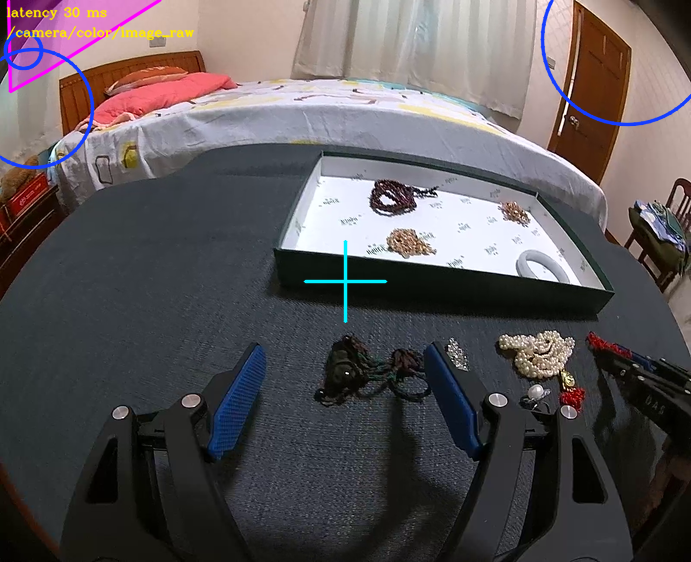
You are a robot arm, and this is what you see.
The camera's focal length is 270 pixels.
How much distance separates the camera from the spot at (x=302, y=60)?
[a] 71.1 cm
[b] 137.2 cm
b
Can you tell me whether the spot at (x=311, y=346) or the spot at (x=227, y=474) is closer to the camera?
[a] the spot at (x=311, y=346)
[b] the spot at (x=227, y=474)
b
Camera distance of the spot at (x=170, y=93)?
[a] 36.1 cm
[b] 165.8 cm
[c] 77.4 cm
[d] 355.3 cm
c
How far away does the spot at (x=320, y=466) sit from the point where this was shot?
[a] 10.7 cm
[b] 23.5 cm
a
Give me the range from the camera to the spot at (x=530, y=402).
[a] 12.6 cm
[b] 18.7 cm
a
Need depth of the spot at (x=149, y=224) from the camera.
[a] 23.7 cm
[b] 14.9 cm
a
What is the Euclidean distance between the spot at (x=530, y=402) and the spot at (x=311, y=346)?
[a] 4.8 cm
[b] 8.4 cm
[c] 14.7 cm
c
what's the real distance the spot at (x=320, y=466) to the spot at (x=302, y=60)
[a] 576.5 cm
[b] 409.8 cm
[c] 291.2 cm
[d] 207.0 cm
d
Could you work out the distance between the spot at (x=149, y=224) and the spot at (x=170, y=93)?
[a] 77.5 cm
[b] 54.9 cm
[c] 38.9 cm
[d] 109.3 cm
d
